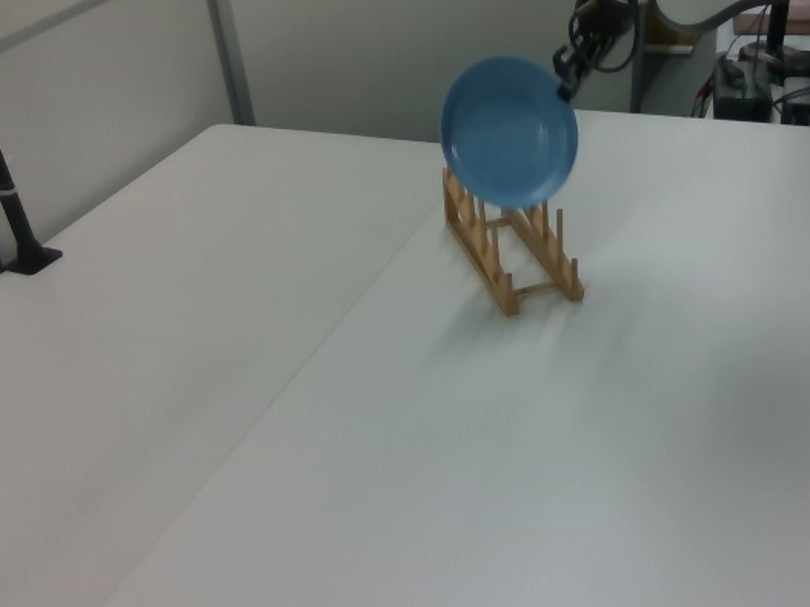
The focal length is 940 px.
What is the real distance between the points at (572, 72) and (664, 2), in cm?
23.0
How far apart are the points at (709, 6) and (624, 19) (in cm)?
18.7
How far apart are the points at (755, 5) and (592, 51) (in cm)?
26.9
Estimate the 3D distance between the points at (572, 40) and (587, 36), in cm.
2.1
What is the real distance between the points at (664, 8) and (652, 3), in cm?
2.1
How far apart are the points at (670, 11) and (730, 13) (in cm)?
5.9
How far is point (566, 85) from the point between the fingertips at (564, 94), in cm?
3.0
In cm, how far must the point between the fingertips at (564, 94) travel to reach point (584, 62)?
7.1
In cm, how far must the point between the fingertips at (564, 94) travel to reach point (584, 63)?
7.6
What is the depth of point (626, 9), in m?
1.102
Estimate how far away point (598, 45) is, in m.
1.161
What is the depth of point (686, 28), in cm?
97.5
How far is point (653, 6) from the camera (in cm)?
97.9
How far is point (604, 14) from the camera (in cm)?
110.7
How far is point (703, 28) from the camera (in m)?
0.971
